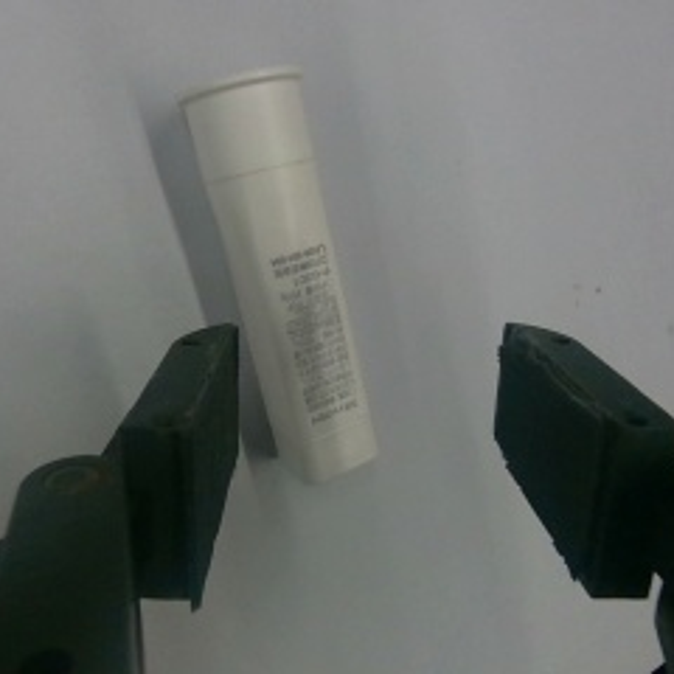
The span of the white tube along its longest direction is 8.6 centimetres.
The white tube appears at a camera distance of 11.6 centimetres.
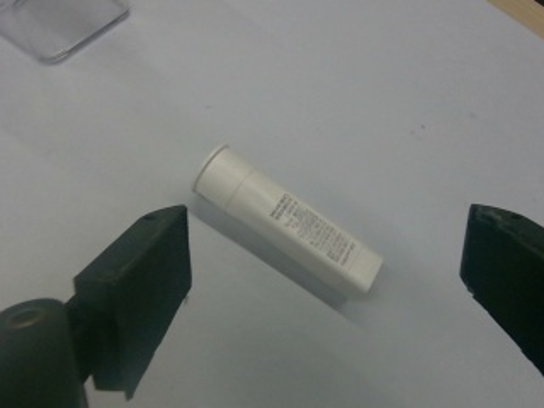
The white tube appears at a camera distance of 15.6 centimetres.
